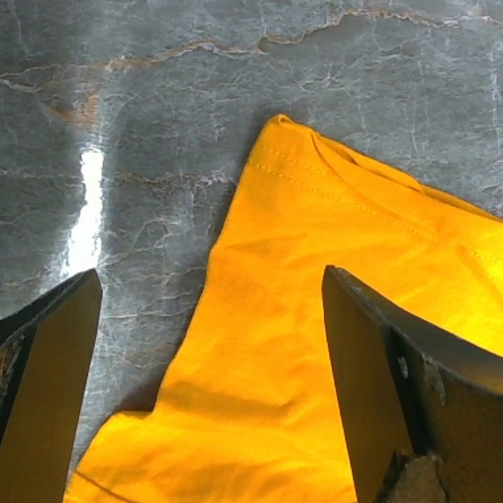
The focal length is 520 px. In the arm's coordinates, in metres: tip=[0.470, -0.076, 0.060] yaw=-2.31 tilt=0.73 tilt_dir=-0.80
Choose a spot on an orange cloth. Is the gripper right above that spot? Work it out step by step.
Orange cloth: pixel (238, 449)
Where the gripper would land: (205, 249)
Offset right in the image ~ 0.012 m
Offset up in the image ~ -0.083 m
Image right, in the arm's axes = (cos(yaw), sin(yaw)) = (cos(-2.31), sin(-2.31)) = (-0.674, -0.739)
Image up, in the arm's axes = (-sin(yaw), cos(yaw)) = (0.739, -0.674)
Move = offset right * image right + offset up * image up = 0.012 * (-0.674, -0.739) + (-0.083) * (0.739, -0.674) = (-0.069, 0.047) m
Goal = tip + move = (0.470, -0.076) + (-0.069, 0.047) = (0.401, -0.029) m
Length of the move = sqrt((-0.069)**2 + 0.047**2) = 0.083 m
Lined up (within 0.02 m)? 0.083 >= 0.02, so no
